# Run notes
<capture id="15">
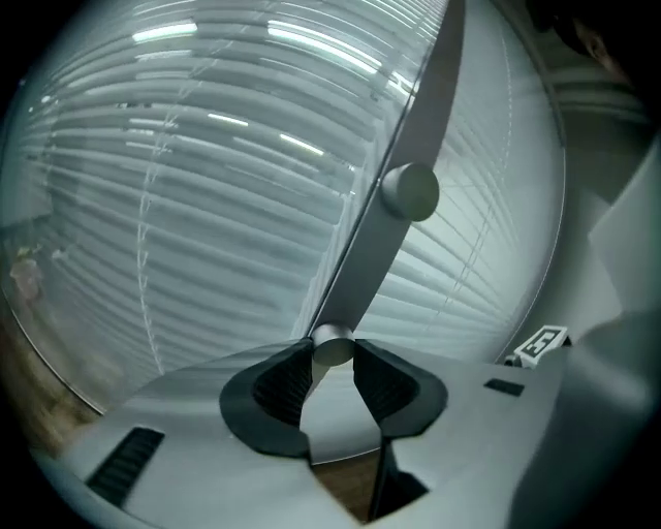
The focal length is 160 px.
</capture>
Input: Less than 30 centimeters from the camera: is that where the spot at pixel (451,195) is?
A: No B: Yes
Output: B
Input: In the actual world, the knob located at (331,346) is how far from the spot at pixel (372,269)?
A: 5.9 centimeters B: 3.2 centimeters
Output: A
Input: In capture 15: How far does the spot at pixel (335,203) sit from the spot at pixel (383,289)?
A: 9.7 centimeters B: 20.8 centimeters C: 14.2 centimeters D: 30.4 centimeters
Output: A
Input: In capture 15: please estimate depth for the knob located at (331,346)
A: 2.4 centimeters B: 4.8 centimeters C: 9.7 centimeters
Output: C
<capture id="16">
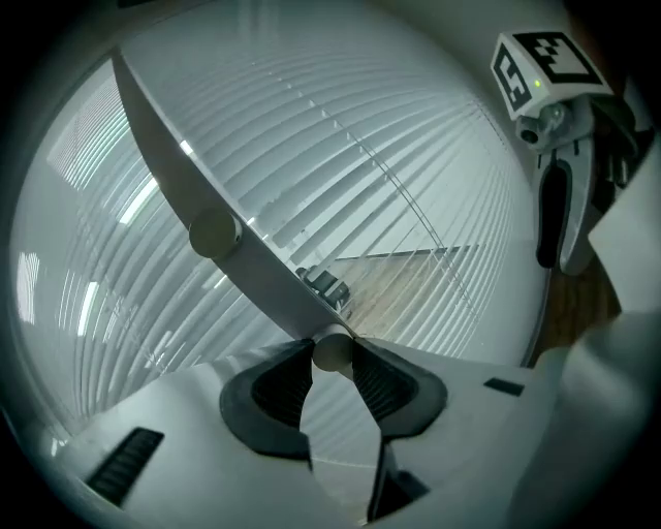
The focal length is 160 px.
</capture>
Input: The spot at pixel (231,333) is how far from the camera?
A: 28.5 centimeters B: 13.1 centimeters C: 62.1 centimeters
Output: B
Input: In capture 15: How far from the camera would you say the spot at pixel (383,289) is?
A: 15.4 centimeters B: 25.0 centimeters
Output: A
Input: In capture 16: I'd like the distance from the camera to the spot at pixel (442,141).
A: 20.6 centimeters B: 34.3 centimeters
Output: A
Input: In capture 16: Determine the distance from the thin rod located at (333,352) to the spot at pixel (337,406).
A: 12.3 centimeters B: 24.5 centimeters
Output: A
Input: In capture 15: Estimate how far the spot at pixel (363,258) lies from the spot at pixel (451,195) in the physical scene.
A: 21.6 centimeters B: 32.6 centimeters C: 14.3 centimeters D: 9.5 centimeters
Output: C
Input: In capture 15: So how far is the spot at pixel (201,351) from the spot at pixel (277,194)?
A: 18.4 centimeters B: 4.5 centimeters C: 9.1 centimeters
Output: A
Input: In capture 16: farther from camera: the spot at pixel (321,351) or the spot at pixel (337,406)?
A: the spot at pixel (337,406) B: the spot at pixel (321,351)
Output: A
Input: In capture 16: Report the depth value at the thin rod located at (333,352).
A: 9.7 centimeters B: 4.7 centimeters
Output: A
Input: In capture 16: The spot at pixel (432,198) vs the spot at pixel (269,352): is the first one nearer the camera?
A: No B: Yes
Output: A
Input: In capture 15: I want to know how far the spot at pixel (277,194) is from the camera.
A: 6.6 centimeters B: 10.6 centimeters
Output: B
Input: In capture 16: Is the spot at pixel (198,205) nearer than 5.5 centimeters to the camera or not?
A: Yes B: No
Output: B
